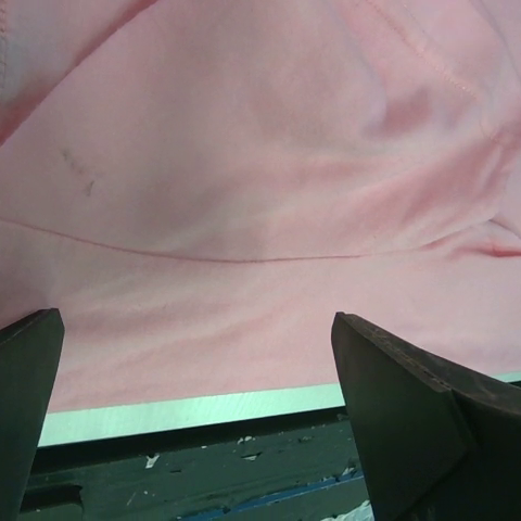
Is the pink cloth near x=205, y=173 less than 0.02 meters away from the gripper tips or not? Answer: No.
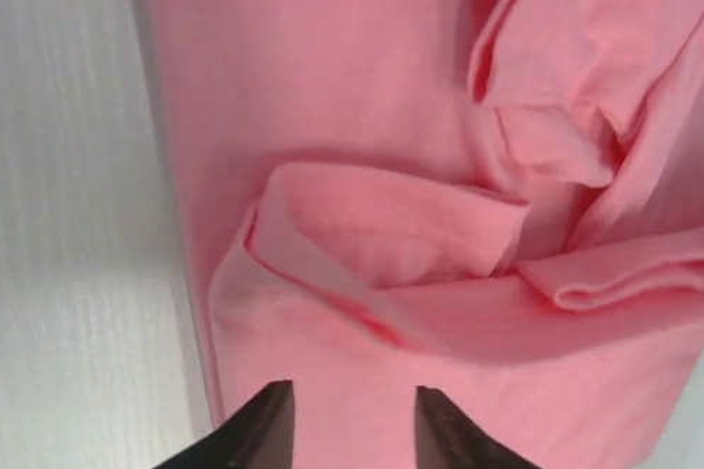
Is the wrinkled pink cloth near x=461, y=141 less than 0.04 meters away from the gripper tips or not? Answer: No.
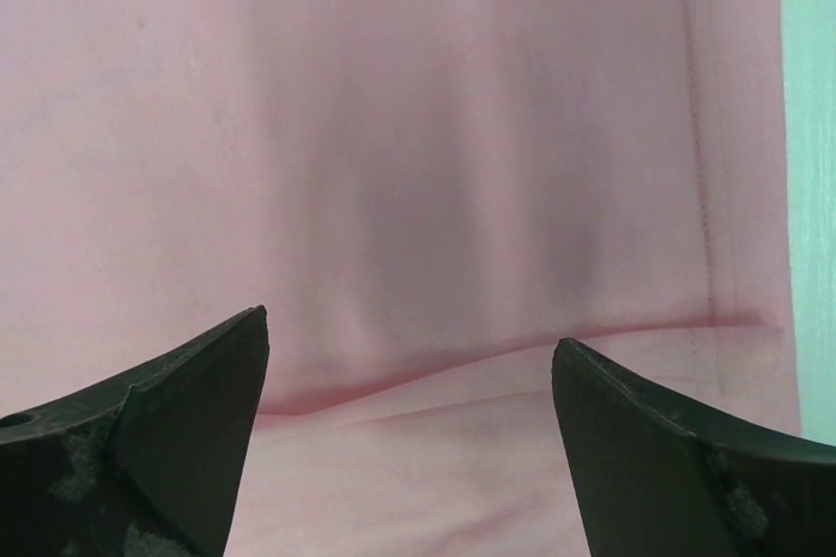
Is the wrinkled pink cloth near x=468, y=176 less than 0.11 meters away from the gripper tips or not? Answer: Yes.
